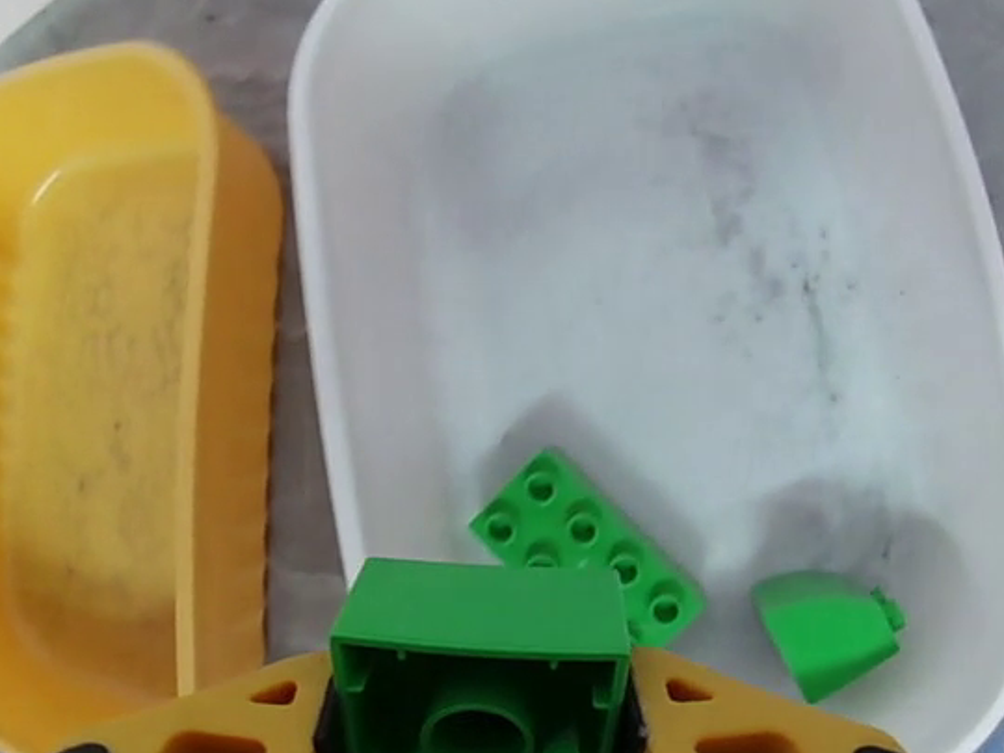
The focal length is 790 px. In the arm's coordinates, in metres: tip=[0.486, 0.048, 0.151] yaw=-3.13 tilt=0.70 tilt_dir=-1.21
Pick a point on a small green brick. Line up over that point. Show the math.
Small green brick: pixel (549, 515)
Where the gripper would land: (491, 684)
Gap right in the image ≈ -0.015 m, ignoring height (the point only appears right of the landing spot because of the viewpoint)
Gap up in the image ≈ 0.010 m
Image right, in the arm's axes = (cos(yaw), sin(yaw)) = (cos(-3.13), sin(-3.13)) = (-1.000, -0.012)
Image up, in the arm's axes = (-sin(yaw), cos(yaw)) = (0.012, -1.000)
Move = gap right × image right + gap up × image up = -0.015 × (-1.000, -0.012) + 0.010 × (0.012, -1.000) = (0.015, -0.010) m
Goal = tip + move = (0.486, 0.048) + (0.015, -0.010) = (0.501, 0.038) m
Length of the move = √(0.015² + (-0.010)²) = 0.018 m
Already lined up (within 0.02 m)? 0.018 < 0.02, so yes
